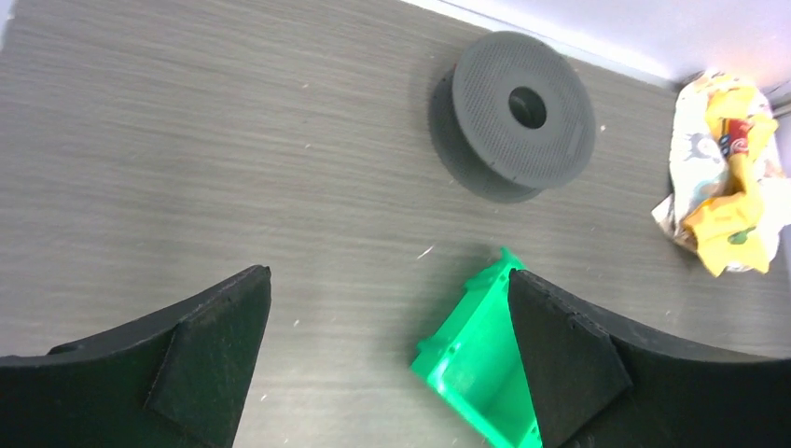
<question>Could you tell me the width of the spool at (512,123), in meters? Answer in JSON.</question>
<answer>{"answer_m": 0.204}</answer>
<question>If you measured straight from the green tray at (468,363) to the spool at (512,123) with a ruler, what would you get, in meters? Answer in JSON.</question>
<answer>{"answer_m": 0.274}</answer>
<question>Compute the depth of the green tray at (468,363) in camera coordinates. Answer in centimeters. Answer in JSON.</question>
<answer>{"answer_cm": 44.7}</answer>
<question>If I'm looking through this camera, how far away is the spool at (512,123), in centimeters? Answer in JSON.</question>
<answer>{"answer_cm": 45.7}</answer>
